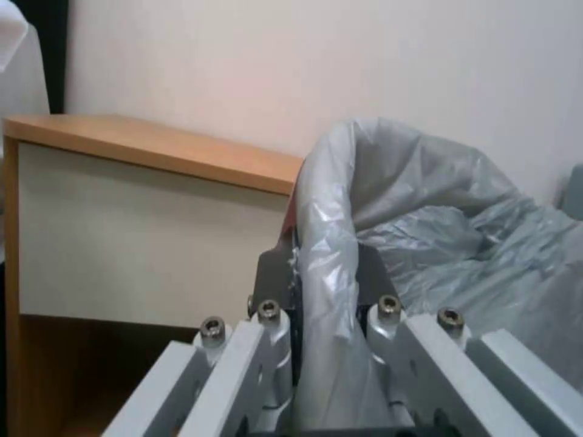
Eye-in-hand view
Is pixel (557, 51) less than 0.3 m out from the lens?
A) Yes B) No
B
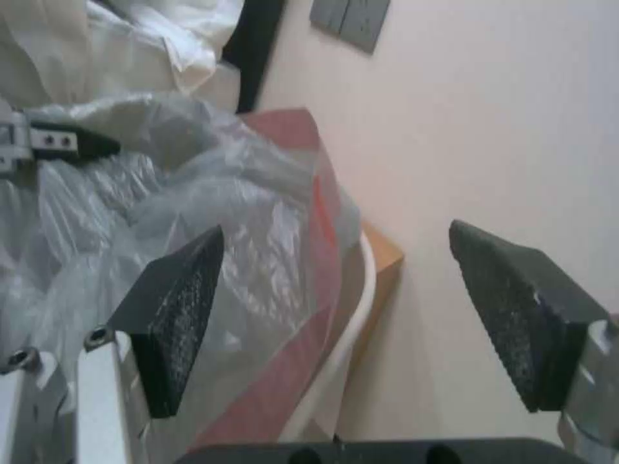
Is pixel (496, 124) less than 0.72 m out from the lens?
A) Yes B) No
A
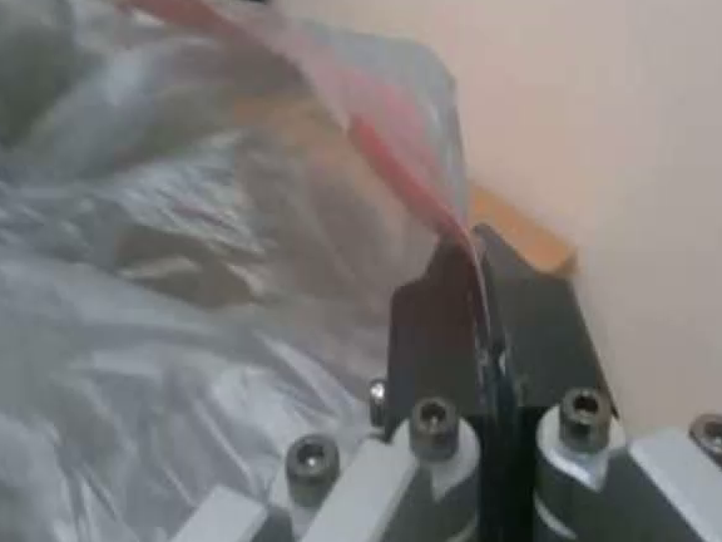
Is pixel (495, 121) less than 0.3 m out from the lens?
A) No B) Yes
A
